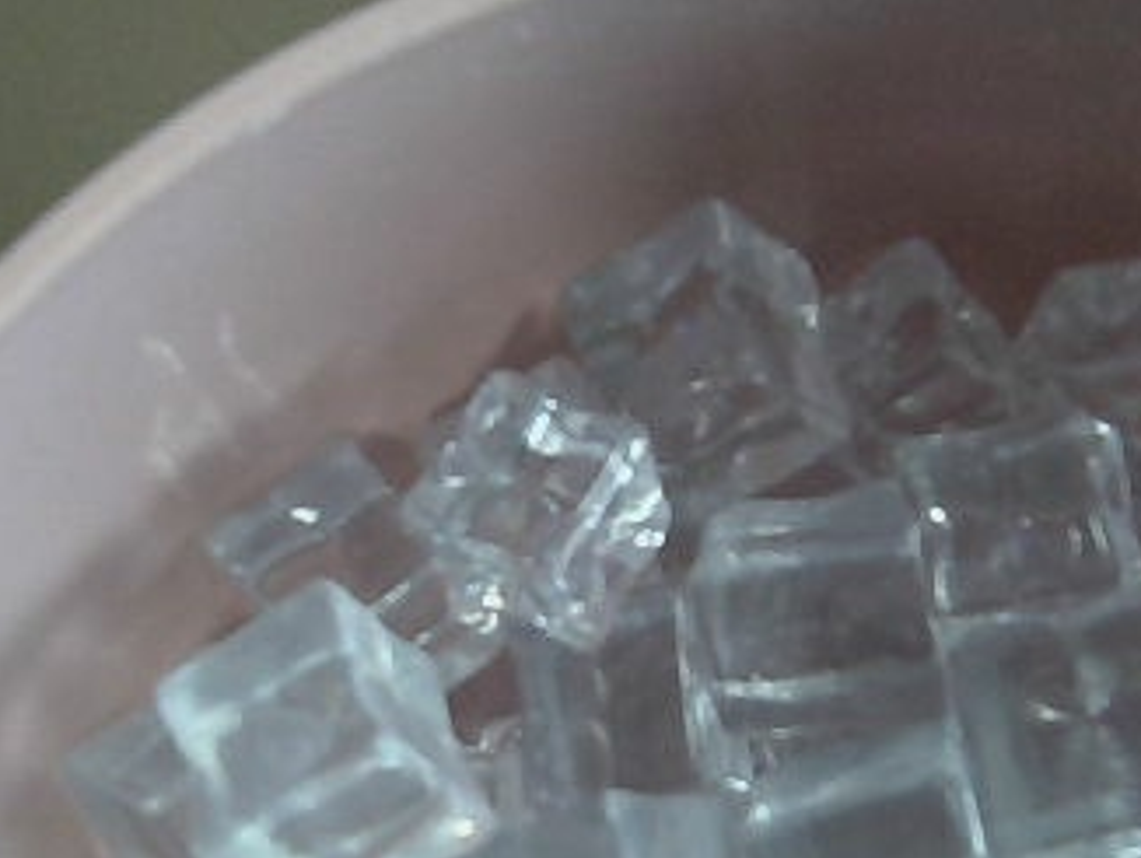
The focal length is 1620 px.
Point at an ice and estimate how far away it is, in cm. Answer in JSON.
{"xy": [334, 789], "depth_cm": 14.6}
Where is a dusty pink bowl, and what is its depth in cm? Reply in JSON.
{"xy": [1034, 78], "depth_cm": 13.5}
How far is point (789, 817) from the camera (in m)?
0.156
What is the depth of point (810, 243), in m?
0.171
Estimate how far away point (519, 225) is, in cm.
15.5
